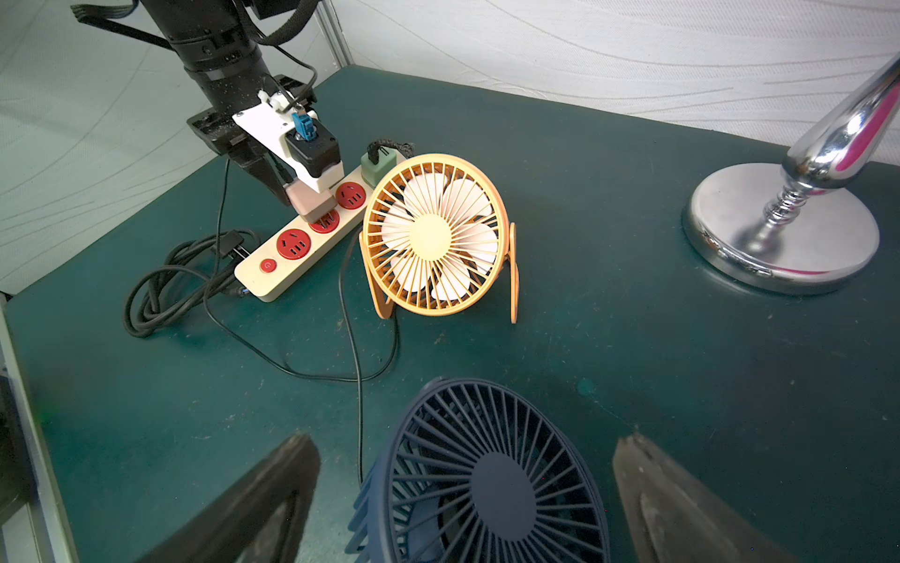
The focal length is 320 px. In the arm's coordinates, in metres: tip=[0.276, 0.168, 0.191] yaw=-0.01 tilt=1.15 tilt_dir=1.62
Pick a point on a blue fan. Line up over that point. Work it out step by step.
Blue fan: pixel (486, 486)
Where the gripper would land: (482, 494)
Error right in the picture ≈ 0.003 m
Error up in the picture ≈ 0.003 m
Picture right, in the arm's axes = (cos(yaw), sin(yaw)) = (cos(-0.01), sin(-0.01)) = (1.000, -0.010)
Picture up, in the arm's axes = (-sin(yaw), cos(yaw)) = (0.010, 1.000)
Move = error right * picture right + error up * picture up = 0.003 * (1.000, -0.010) + 0.003 * (0.010, 1.000) = (0.003, 0.003) m
Goal = tip + move = (0.276, 0.168) + (0.003, 0.003) = (0.279, 0.171) m
Length of the move = sqrt(0.003^2 + 0.003^2) = 0.004 m
Lined up already (within 0.02 m)? 0.004 < 0.02, so yes
